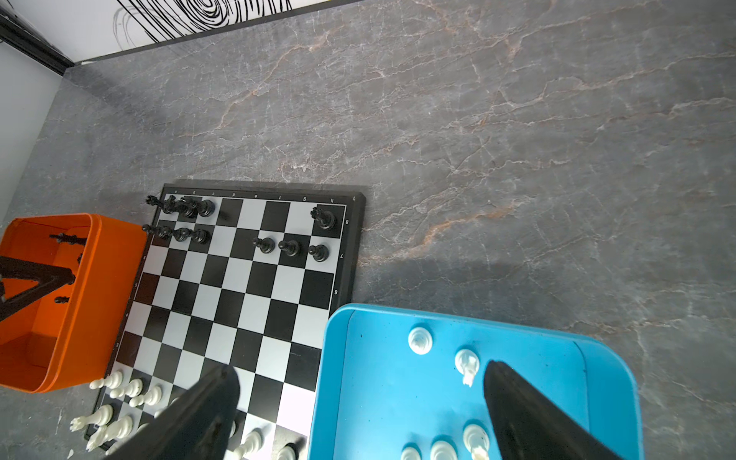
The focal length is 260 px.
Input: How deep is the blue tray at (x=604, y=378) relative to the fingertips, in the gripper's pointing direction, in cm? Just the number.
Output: 4.1
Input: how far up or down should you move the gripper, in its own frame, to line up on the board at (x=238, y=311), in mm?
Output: down 101
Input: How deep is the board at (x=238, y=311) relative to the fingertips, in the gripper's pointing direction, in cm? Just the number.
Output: 13.9
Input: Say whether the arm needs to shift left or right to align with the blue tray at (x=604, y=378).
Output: right
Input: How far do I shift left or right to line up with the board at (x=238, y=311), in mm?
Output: left 121
